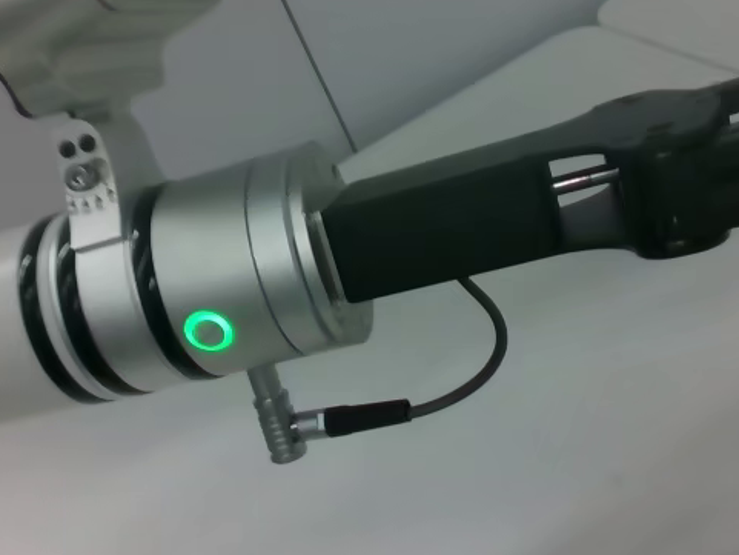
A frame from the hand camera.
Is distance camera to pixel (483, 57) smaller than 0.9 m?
yes
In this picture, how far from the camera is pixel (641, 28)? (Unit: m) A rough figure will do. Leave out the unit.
0.66
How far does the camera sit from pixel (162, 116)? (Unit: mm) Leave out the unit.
646
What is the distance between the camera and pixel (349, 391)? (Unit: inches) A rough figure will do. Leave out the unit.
19
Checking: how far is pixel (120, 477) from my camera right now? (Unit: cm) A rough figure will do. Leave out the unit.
51
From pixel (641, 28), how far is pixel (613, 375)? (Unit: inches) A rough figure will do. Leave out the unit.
13
